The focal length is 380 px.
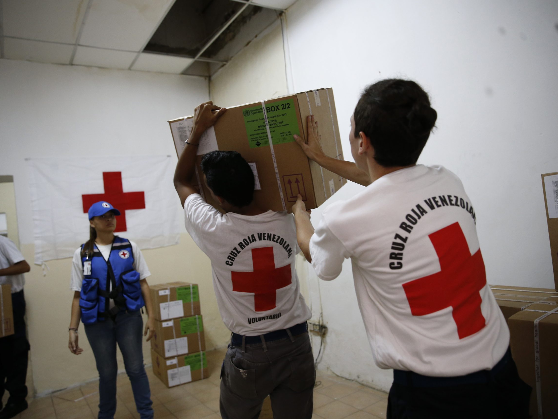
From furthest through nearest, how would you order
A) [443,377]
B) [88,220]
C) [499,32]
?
[88,220] > [499,32] > [443,377]

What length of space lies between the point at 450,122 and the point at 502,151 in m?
0.31

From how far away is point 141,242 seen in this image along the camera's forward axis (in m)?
3.42

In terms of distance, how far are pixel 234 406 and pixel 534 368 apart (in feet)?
2.94

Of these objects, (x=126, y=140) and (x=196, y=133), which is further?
(x=126, y=140)

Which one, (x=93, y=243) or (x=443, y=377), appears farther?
(x=93, y=243)

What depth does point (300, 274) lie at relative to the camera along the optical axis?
301 cm

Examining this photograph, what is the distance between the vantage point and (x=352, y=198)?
80cm

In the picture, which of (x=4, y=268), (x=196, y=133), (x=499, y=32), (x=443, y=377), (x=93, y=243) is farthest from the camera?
(x=4, y=268)

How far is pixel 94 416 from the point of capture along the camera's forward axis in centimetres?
251

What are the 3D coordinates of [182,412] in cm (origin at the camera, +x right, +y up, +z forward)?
(-63, -132, 248)

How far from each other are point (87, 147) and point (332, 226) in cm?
312

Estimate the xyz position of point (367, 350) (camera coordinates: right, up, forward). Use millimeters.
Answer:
(557, -886, 2405)

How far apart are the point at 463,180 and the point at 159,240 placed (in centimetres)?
262

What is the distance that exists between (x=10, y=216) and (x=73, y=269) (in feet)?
11.3

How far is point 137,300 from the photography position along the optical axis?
2.20 m

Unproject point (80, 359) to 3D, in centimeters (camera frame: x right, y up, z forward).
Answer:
(-162, -122, 309)

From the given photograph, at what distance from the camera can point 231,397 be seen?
1.28m

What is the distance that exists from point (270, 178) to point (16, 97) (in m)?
2.87

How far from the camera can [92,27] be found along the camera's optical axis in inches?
108

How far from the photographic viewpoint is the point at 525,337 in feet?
3.39

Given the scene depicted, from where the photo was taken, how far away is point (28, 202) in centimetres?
305

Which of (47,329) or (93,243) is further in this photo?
(47,329)
